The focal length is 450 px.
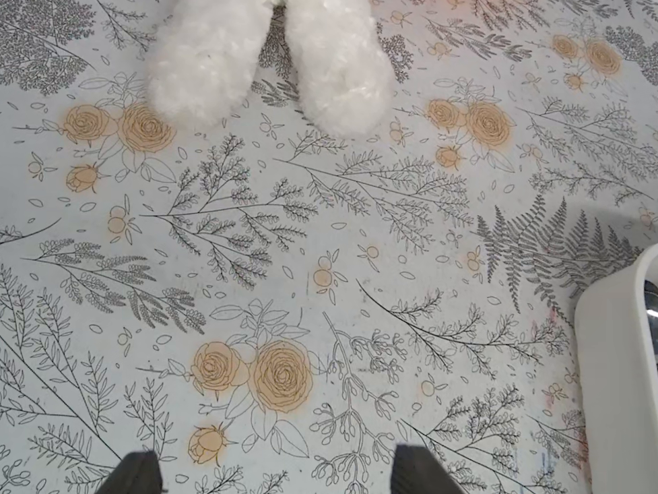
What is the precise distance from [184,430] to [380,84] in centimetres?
23.6

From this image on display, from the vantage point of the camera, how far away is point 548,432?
12.96 inches

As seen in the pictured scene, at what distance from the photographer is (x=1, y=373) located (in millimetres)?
231

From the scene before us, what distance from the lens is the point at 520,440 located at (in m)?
0.321

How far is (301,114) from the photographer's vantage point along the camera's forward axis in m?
0.342

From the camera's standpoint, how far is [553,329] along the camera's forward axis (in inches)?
13.99

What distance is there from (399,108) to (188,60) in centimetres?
17.9

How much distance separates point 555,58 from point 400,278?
0.277 meters

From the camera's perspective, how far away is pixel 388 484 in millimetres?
284

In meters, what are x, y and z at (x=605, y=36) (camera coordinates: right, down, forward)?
(0.273, -0.200, 0.482)

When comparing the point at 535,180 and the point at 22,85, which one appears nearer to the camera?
the point at 22,85

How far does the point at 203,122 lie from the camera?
29.2cm

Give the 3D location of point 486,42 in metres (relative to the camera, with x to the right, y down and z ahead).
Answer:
(0.142, -0.177, 0.428)

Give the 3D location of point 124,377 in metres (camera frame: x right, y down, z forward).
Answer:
(-0.117, 0.069, 0.252)

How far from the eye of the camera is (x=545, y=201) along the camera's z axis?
39.0 cm

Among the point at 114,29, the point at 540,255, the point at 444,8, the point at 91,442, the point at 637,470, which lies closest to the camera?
the point at 91,442

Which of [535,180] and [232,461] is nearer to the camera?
[232,461]

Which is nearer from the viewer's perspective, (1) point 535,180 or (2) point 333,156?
(2) point 333,156

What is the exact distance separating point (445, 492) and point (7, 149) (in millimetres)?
304

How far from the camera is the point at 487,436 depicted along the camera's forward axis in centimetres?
31.4

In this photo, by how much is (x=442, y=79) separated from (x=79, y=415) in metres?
0.357

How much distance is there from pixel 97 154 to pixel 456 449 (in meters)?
0.288

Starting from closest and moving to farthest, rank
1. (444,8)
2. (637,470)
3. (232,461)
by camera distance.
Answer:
(232,461) < (637,470) < (444,8)
